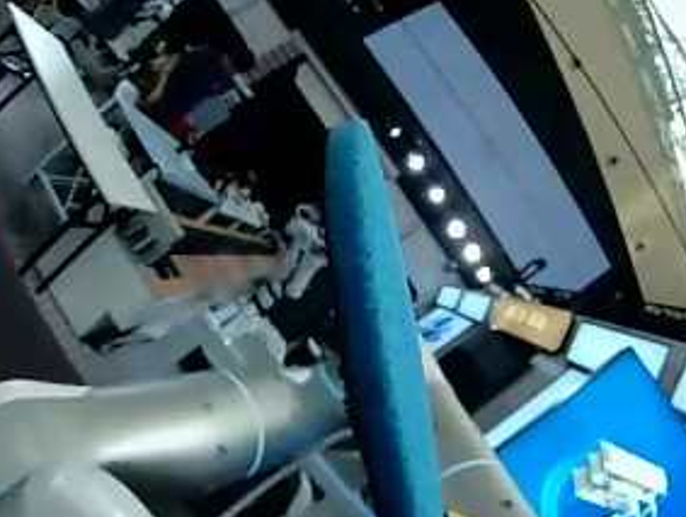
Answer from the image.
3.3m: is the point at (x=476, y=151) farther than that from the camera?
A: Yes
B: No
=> A
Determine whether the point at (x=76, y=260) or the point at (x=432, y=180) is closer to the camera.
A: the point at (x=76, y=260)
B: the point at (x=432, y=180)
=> A
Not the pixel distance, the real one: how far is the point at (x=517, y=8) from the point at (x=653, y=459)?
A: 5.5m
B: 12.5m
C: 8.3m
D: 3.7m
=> A
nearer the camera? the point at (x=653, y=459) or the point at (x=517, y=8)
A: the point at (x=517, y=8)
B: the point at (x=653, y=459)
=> B
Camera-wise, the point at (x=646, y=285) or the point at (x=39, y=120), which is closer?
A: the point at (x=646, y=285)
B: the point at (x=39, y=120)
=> B
